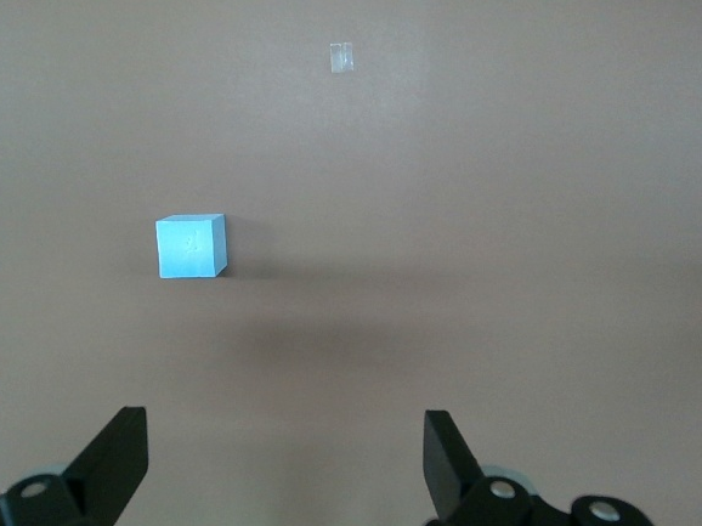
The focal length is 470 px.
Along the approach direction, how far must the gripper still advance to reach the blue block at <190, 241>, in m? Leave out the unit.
0.330

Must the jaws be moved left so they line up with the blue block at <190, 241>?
yes

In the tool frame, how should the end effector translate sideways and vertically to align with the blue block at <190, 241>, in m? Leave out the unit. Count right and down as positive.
[-0.123, -0.033]

